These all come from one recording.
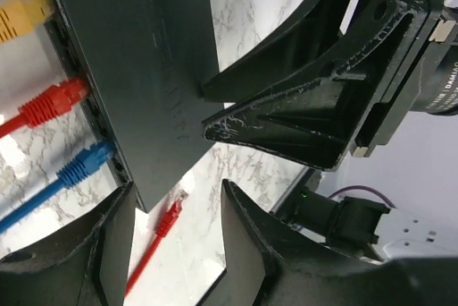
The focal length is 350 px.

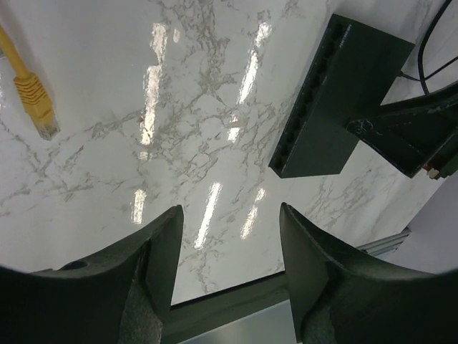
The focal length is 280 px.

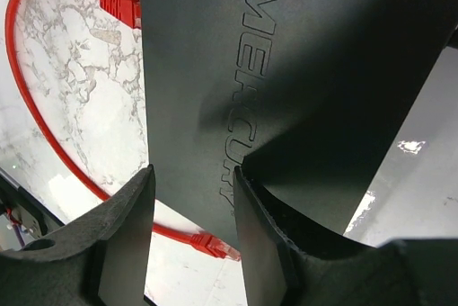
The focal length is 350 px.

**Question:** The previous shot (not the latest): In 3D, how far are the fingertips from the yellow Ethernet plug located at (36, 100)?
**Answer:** I estimate 13.0 centimeters.

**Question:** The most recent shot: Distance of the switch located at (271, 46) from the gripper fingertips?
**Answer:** 6.6 centimeters from the fingertips.

